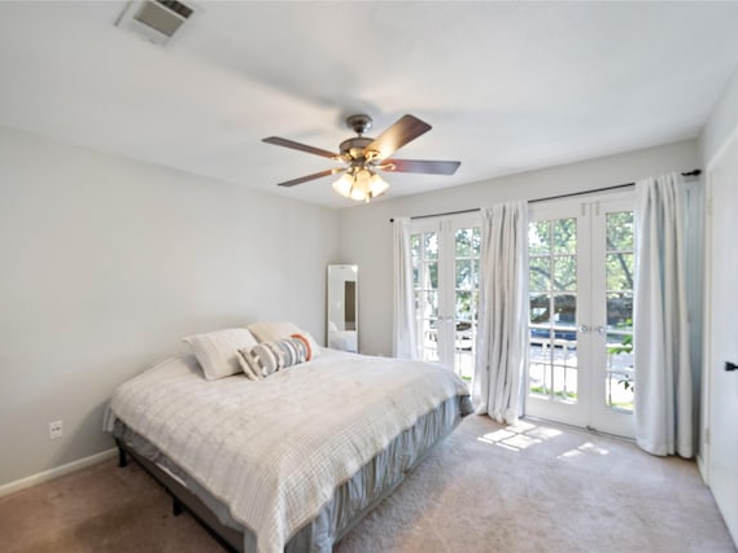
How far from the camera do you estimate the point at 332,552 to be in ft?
5.74

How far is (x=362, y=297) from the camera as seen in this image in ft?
15.3

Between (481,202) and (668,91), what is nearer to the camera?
(668,91)

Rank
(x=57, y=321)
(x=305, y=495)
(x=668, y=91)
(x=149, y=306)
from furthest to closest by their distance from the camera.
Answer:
(x=149, y=306), (x=57, y=321), (x=668, y=91), (x=305, y=495)

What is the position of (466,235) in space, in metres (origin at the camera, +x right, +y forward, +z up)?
(1.08, 3.85, 0.46)

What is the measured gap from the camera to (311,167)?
3131mm

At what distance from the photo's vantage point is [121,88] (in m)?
1.85

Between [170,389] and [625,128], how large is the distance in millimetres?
3665

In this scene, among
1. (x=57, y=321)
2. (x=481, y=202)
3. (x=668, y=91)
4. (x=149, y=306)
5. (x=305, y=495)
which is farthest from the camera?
(x=481, y=202)

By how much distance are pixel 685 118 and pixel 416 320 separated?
2897 mm

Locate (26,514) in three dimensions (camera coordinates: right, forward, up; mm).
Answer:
(-2105, 2045, -1465)

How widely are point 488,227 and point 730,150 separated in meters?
1.81

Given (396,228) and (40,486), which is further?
(396,228)

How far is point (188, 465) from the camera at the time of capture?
170 centimetres

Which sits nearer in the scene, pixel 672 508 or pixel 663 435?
pixel 672 508

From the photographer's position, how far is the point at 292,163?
3.04 meters

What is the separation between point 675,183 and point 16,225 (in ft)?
15.8

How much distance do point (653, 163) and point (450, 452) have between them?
287 centimetres

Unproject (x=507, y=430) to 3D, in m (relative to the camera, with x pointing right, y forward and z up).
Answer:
(1.28, 3.20, -1.43)

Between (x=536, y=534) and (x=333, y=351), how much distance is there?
6.96 ft

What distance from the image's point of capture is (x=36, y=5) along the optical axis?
129 cm

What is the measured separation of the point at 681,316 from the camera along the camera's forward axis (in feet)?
8.64

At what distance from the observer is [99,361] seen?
264 cm
